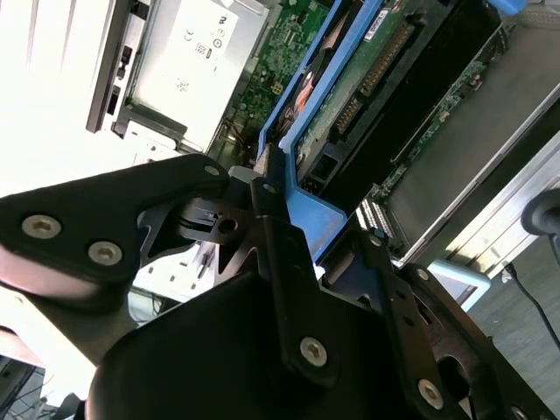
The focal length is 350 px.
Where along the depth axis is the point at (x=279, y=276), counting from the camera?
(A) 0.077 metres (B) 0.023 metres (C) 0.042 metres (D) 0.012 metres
A

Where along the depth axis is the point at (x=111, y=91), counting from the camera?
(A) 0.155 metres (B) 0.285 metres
B

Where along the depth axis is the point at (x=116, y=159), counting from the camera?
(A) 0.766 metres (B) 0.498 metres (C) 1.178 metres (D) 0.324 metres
B

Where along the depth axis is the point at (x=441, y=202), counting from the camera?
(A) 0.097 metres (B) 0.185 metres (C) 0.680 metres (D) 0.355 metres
D

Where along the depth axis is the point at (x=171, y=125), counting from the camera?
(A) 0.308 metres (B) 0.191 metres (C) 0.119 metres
A

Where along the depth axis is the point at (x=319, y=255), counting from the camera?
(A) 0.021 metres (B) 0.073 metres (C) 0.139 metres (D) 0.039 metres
C

